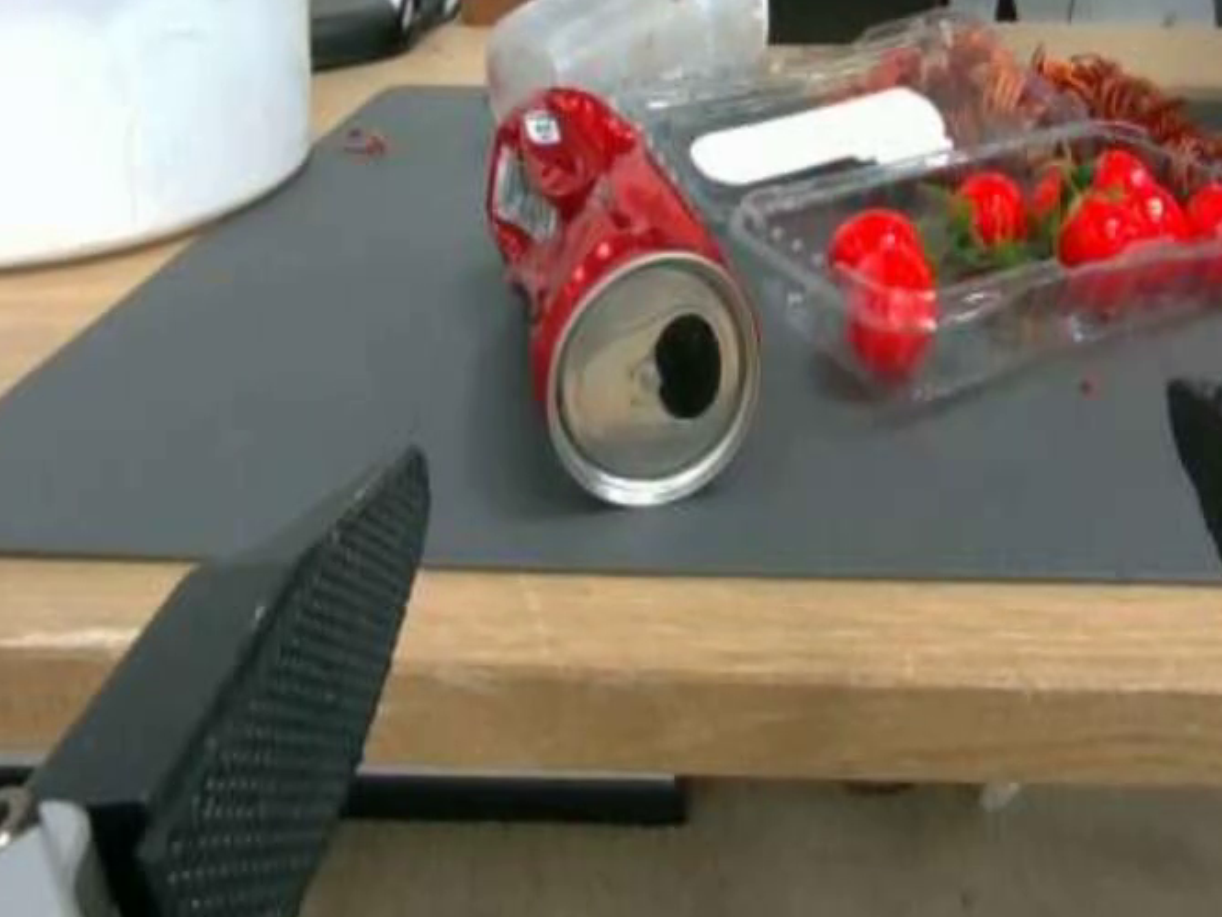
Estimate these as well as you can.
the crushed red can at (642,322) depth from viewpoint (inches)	8
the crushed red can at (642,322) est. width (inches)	2
